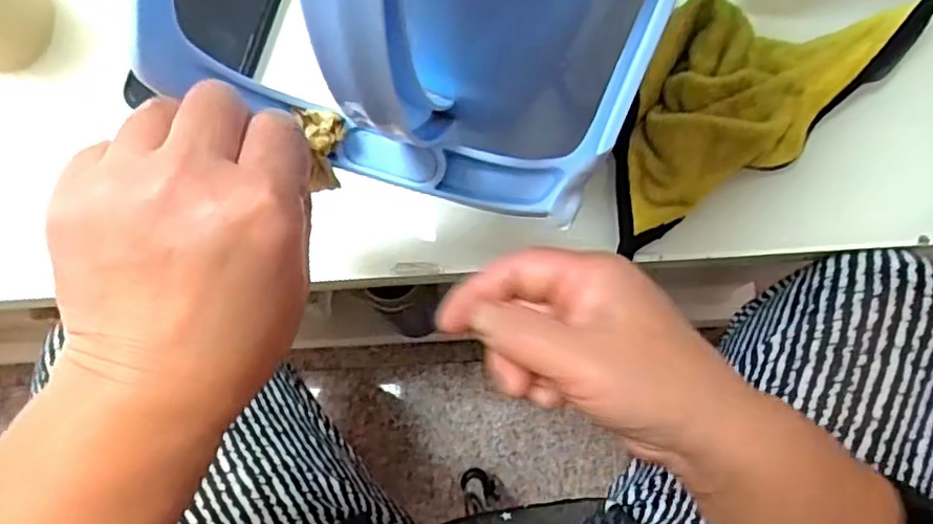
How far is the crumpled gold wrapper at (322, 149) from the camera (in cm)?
29.0
